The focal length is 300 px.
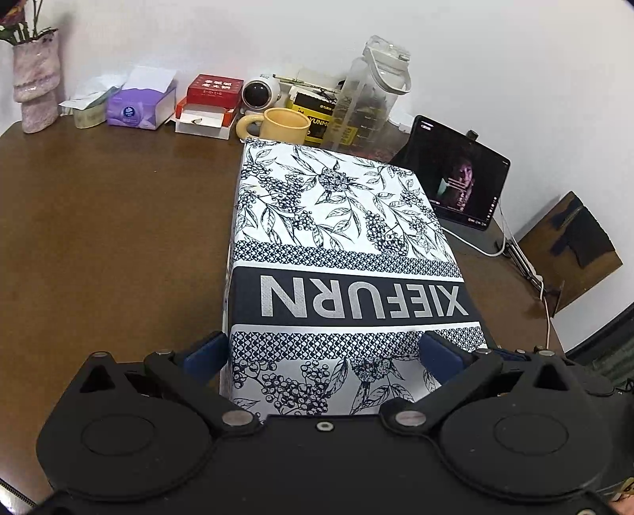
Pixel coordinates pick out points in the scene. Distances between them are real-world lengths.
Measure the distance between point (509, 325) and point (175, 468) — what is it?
562 millimetres

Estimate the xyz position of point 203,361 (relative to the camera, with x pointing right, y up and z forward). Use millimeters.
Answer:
(-48, -39, 107)

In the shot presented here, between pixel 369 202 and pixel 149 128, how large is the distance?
51.3 centimetres

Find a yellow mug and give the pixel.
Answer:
(283, 124)

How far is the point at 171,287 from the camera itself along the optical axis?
0.305m

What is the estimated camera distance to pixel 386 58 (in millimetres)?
394

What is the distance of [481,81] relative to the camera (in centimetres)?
57.5

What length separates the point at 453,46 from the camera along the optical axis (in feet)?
1.647

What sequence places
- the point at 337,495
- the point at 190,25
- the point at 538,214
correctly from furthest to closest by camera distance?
the point at 538,214
the point at 190,25
the point at 337,495

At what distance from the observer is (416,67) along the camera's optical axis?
0.547 m

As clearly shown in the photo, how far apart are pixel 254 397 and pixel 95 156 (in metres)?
0.529

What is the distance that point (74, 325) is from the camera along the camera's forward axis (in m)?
0.229

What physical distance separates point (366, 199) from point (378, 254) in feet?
0.148

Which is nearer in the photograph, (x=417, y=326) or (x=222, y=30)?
(x=417, y=326)

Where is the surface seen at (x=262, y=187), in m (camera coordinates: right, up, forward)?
(-0.037, 0.045, 0.171)

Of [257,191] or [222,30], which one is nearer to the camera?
[257,191]

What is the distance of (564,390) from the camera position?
0.061 meters

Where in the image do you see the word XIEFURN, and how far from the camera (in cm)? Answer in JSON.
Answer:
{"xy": [364, 300], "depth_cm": 14.5}

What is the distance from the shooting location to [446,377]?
109 mm

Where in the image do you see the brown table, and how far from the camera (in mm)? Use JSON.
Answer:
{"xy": [99, 237], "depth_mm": 303}
